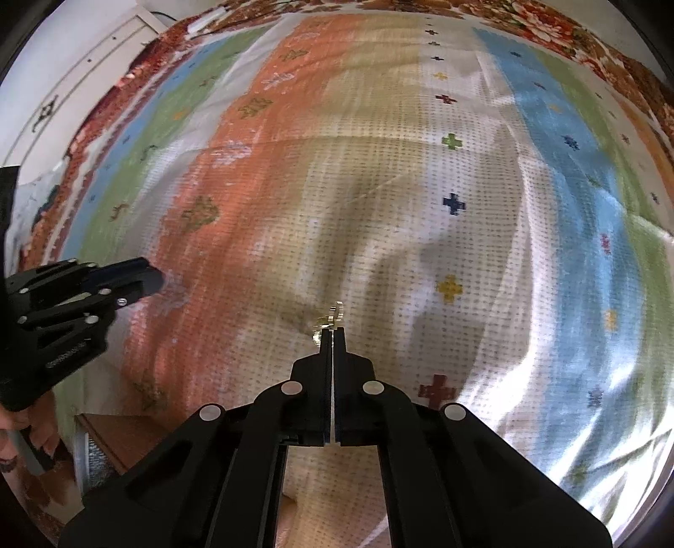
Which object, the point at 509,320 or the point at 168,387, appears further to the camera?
the point at 168,387

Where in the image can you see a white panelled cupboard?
[84, 71]

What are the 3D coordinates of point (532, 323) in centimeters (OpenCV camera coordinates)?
(11.6, 2.8, 11.9)

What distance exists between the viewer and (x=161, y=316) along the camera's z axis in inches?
6.43

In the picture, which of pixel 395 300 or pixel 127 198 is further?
pixel 127 198

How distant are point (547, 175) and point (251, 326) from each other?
0.243 metres

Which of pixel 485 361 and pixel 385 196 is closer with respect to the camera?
pixel 485 361

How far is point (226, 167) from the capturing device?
0.201 m

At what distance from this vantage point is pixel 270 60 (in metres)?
0.263

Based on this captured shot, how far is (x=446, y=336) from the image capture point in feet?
0.422

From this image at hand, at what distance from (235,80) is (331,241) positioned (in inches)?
11.84

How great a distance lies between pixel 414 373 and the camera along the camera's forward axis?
0.126 meters

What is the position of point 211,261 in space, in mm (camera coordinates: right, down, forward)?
(-90, -10, 172)

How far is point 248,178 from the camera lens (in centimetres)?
19.1

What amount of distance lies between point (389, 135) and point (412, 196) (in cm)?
6.2

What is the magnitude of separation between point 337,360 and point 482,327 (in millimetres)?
86

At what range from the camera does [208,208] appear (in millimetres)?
189

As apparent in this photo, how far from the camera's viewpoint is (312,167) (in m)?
0.180
